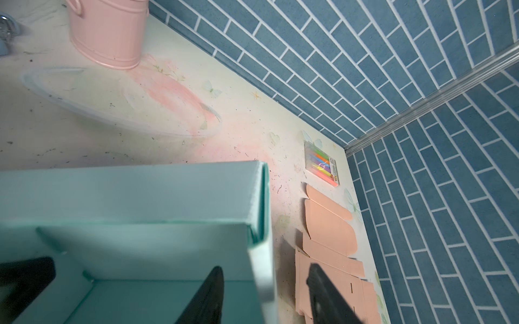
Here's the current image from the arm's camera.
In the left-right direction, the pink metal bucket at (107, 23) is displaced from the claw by 8.5 in left.
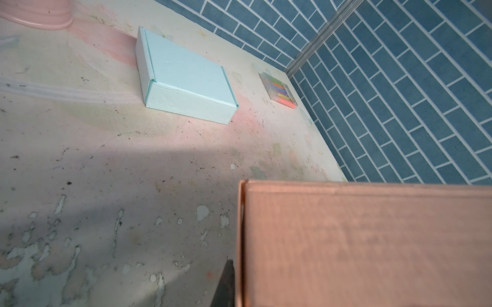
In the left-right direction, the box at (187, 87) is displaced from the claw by 2.9 in left.
